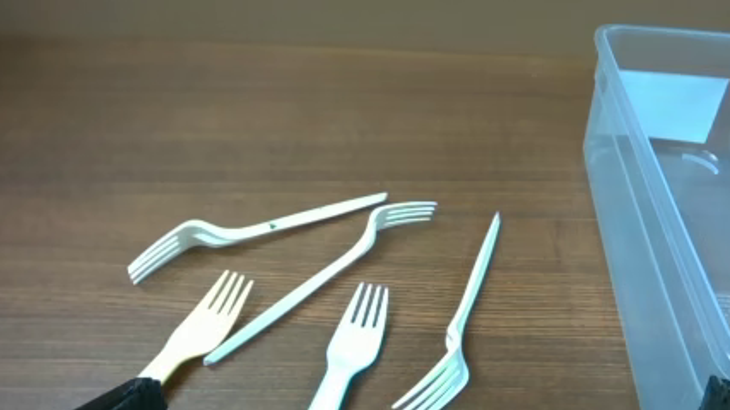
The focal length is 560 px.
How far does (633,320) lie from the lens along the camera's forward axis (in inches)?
11.03

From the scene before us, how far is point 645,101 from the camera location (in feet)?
1.351

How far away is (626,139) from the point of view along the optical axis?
29.6cm

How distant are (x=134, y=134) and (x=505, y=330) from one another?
34.0 centimetres

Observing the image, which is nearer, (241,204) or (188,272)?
(188,272)

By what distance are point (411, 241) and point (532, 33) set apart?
1.090ft

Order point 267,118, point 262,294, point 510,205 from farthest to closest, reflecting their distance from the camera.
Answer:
point 267,118
point 510,205
point 262,294

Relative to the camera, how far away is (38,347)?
30.4 cm

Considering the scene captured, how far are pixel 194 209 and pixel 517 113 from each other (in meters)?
0.283

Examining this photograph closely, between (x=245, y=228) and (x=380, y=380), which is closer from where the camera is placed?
(x=380, y=380)

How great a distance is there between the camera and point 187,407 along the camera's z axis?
27.1cm

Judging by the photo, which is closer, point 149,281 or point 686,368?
point 686,368

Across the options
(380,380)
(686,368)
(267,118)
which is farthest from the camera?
(267,118)

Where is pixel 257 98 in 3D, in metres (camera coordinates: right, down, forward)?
(-0.096, -0.097, 0.521)

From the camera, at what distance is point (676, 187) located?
0.393 m

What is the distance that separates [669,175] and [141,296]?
377mm

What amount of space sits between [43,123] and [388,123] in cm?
28.5

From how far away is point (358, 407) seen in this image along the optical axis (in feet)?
0.872

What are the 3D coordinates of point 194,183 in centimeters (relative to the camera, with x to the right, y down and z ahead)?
(-12.1, -1.5, 41.7)

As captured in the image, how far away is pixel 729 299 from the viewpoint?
0.304 metres

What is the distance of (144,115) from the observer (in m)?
0.501

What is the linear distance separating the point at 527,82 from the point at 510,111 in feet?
0.221

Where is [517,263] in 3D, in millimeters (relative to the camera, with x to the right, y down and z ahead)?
(95, 37, 337)
